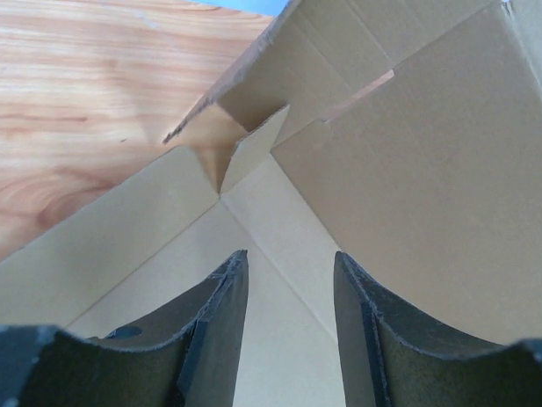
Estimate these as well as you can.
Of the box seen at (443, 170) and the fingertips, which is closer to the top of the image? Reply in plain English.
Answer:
The box seen at (443, 170) is closer to the top edge than the fingertips.
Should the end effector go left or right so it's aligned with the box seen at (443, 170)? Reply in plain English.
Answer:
That's right.
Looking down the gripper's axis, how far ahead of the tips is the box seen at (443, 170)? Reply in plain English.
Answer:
0.078 metres more.
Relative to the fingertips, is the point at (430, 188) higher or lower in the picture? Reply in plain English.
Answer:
In the picture, the point at (430, 188) appears higher than the fingertips.
